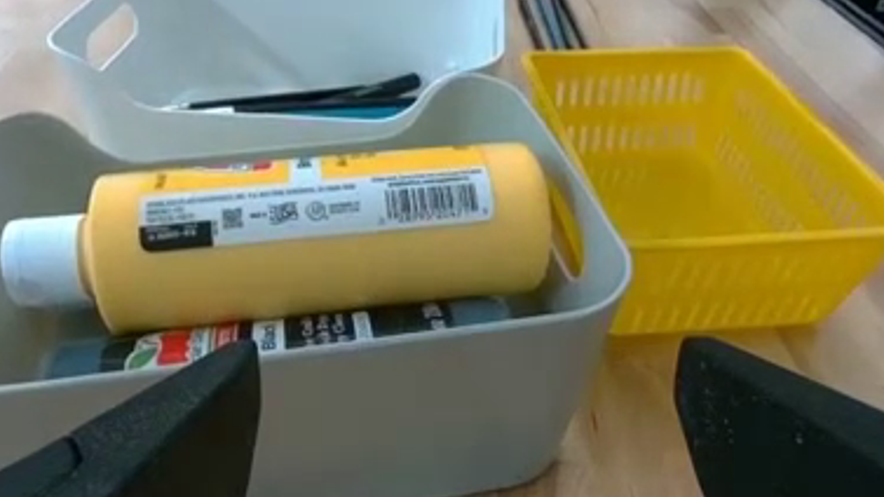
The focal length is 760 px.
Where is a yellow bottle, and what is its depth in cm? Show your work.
Location: (352, 230)
Opposite edges: (1, 265), (547, 211)
Apparent size = √((547 - 1)² + (265 - 211)²) = 549 px
Physical size ≈ 16.3 cm
Depth = focal length · physical size / apparent size = 760 · 16.3 / 549 = 22.6 cm
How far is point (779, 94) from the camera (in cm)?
32.9
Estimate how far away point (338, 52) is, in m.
0.44
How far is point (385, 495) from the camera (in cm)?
23.1
